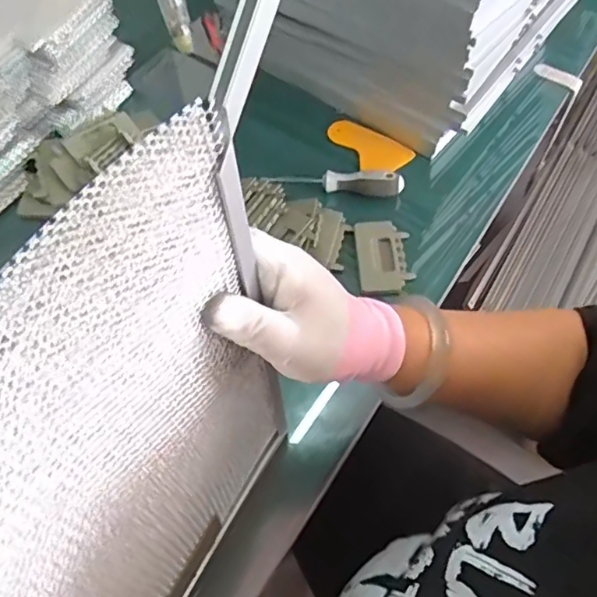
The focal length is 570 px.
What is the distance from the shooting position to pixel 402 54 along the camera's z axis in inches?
22.82

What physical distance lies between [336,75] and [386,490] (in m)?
0.469

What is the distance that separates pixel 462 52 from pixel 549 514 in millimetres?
419

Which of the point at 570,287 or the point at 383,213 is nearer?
the point at 383,213

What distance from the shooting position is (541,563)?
260mm

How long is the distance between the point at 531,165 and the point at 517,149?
0.036 meters

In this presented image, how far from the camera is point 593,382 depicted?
14.26 inches

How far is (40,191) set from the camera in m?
0.627

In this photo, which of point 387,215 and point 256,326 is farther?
point 387,215

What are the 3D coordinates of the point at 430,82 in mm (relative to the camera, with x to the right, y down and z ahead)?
(136, -222, 585)

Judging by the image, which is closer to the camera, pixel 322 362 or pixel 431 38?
pixel 322 362

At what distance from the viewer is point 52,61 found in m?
0.639

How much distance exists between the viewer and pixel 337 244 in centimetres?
60.7

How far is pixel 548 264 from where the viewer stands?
3.028 ft

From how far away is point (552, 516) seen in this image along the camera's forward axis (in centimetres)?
26.9

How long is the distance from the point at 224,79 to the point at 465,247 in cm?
70.9

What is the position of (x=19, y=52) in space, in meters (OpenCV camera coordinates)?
(-0.304, -0.268, 0.621)

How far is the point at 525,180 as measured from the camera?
84.7cm

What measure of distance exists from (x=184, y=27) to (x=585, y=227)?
77.7cm

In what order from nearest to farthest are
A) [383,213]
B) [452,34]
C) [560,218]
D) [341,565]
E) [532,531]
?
[532,531] < [452,34] < [341,565] < [383,213] < [560,218]

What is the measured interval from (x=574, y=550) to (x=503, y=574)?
0.035m

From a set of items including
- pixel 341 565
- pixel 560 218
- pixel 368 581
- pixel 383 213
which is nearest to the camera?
pixel 368 581

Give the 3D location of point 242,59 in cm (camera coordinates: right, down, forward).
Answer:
(-2.0, -8.8, 20.9)
